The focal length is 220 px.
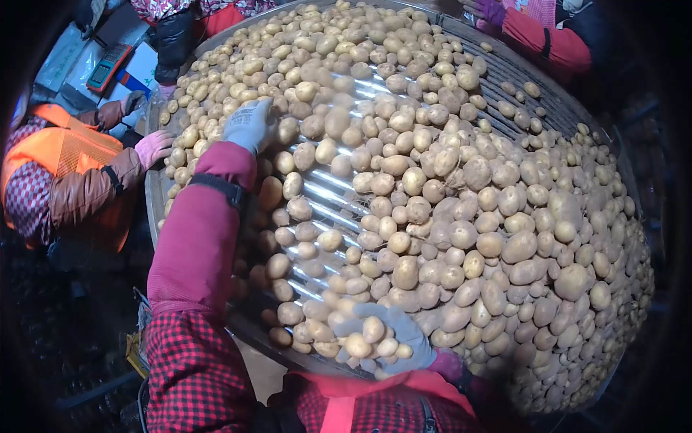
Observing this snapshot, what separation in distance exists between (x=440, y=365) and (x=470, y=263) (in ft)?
0.516

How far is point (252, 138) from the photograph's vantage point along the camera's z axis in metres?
0.319

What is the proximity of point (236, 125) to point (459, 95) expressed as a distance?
1.501 ft

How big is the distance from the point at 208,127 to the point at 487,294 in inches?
25.09

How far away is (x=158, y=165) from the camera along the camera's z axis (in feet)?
1.483

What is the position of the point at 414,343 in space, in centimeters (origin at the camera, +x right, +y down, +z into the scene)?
(9.4, 17.2, 25.8)

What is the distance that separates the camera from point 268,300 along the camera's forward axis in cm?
39.7

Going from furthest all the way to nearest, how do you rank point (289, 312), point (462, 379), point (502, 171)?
1. point (289, 312)
2. point (502, 171)
3. point (462, 379)

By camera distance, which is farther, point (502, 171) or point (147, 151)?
point (147, 151)

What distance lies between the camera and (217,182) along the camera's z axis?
25.6 cm

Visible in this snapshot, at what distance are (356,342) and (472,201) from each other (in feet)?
0.841

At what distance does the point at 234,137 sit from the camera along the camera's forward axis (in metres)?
0.313

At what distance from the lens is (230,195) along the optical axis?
0.272m

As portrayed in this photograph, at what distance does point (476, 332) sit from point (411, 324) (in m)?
0.127

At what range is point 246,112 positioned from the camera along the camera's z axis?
0.323 meters

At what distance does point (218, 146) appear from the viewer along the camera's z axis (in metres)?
0.267

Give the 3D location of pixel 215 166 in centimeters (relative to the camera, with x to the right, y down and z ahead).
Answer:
(-17.3, -6.7, 25.4)

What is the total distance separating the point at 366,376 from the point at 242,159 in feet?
1.501

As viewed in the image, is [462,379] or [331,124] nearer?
[462,379]

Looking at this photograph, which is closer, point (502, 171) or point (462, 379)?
point (462, 379)

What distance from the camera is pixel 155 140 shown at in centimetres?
38.3

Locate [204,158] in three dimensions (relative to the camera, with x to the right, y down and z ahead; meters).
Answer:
(-0.198, -0.083, 0.261)

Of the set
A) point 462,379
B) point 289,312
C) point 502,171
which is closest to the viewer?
point 462,379
